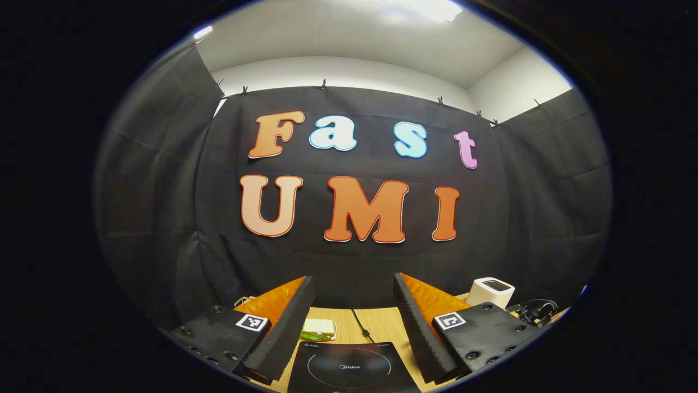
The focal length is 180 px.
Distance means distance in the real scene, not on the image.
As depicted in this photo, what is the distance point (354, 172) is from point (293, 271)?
551 millimetres

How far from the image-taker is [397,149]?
80.8 centimetres

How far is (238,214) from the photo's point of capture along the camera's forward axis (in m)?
0.659

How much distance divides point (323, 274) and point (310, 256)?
4.11 inches

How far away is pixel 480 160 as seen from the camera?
2.819 feet

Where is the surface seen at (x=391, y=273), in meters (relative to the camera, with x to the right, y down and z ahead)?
(0.183, 0.366, 0.658)

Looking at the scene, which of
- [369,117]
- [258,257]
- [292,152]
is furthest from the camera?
[369,117]

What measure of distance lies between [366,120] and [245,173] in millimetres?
702

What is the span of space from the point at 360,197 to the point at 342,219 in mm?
126

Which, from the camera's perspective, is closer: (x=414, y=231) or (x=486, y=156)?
(x=414, y=231)

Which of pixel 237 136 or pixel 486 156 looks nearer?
pixel 237 136

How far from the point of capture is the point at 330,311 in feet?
1.914

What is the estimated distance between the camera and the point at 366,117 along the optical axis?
876mm

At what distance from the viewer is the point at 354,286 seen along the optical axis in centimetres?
64.4

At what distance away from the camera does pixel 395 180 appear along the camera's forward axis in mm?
744

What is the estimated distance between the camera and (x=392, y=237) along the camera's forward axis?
2.195 ft

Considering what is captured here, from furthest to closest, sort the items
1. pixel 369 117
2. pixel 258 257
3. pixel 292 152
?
pixel 369 117, pixel 292 152, pixel 258 257

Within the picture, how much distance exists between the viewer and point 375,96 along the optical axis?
0.959 metres

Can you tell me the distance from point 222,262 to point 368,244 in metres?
0.702

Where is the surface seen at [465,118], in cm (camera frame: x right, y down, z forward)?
(91.9, -70.8, 98.4)

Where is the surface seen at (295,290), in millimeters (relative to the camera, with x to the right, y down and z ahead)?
(-44, 87, 118)

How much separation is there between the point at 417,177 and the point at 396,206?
20.9 cm

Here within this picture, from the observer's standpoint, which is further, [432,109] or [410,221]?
[432,109]
